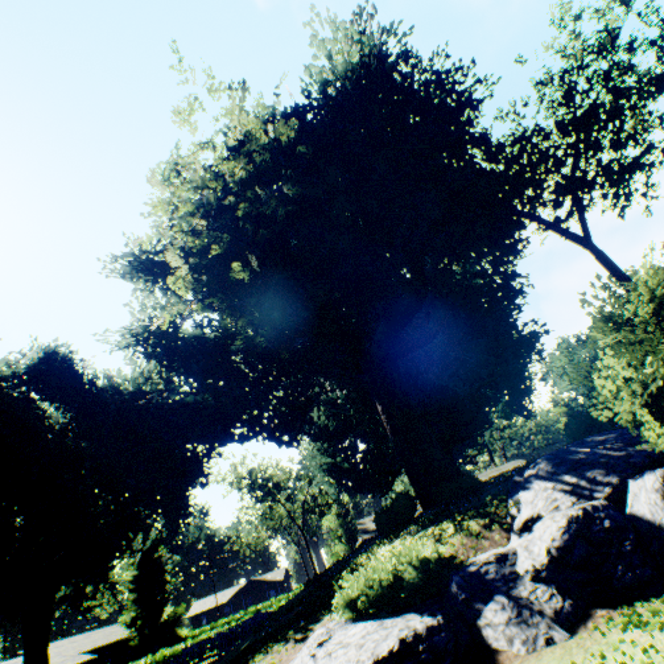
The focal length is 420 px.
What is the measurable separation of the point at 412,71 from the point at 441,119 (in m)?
6.25

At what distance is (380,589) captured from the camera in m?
9.54

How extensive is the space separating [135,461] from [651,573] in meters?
36.0

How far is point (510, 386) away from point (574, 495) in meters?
34.5

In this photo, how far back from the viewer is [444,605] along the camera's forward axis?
353 inches

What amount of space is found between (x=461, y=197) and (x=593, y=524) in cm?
1808

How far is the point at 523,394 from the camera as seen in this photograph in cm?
4192

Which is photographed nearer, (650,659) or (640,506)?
(650,659)

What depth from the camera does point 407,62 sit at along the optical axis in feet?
78.4

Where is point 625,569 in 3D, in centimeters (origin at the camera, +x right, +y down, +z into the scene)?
(563, 455, 806)

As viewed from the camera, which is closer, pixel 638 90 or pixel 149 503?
pixel 638 90

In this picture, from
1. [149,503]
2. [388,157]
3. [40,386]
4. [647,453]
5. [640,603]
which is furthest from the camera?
[149,503]

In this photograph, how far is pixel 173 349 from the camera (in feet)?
97.8

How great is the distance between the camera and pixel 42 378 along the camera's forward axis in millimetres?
31796

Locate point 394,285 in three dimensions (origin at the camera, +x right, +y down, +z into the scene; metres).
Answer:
(4.04, -3.02, 27.24)

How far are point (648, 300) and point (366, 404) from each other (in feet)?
104

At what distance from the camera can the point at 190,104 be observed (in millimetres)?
19731

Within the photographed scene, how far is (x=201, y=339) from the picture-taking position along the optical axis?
1137 inches

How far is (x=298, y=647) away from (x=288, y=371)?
15.8 metres

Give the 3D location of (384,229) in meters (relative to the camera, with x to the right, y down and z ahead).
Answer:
(3.33, -6.48, 26.34)

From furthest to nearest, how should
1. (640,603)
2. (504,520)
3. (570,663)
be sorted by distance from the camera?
(504,520) > (640,603) > (570,663)

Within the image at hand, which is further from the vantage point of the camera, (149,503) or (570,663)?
(149,503)

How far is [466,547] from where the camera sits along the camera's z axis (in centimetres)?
1084
